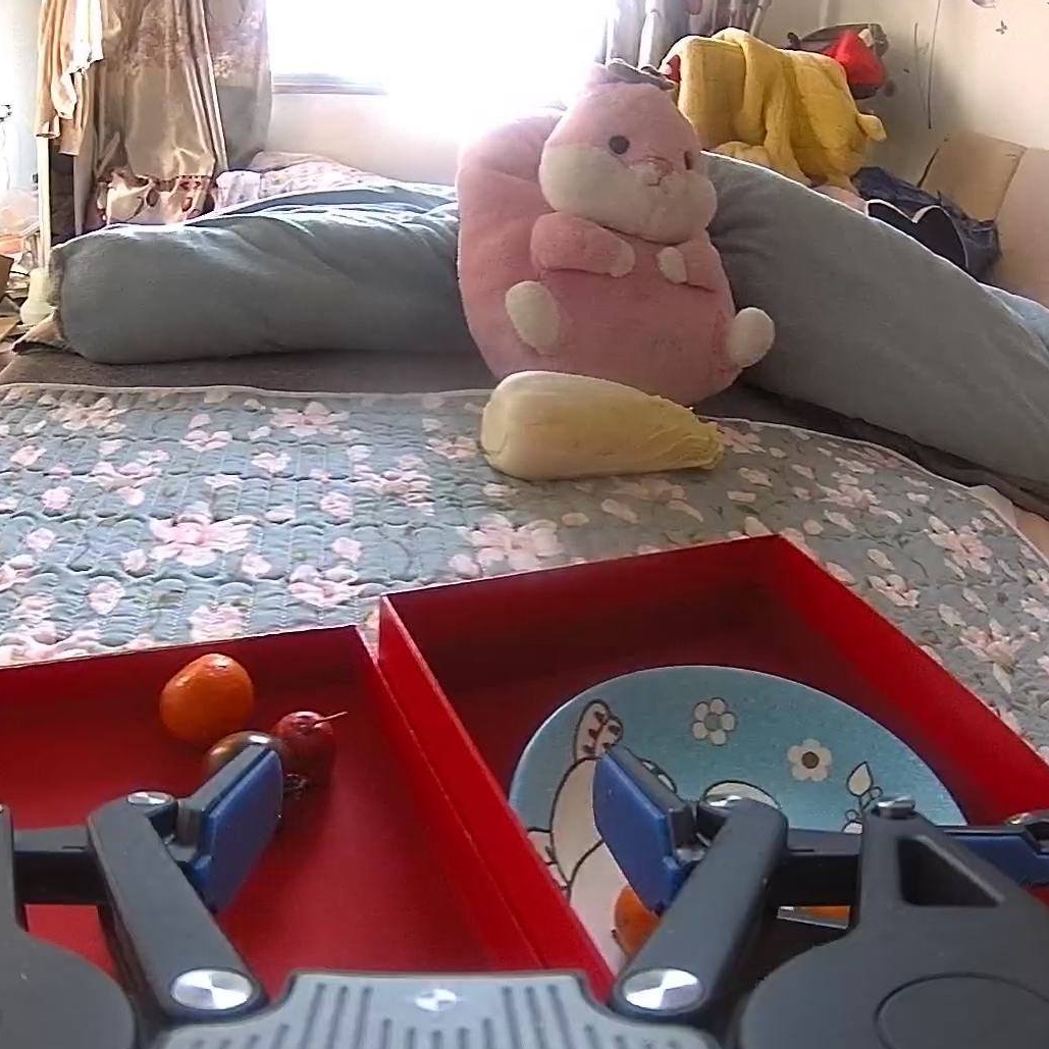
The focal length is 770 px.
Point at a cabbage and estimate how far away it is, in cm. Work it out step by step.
Position in the image: (597, 437)
Edge pixels: (600, 379), (600, 476)
Size in the image = 476 − 379 = 97 px
Actual size ≈ 7.5 cm
Distance from the camera = focal length × actual size / size in the image = 770 × 7.5 / 97 = 59.5 cm
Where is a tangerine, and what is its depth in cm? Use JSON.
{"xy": [207, 697], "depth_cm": 30.2}
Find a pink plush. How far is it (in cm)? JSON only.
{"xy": [613, 242], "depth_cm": 65.7}
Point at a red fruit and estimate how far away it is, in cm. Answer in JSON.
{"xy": [309, 743], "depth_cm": 29.3}
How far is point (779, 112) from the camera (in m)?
1.441
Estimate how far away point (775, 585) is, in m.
0.398
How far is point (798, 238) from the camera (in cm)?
76.2
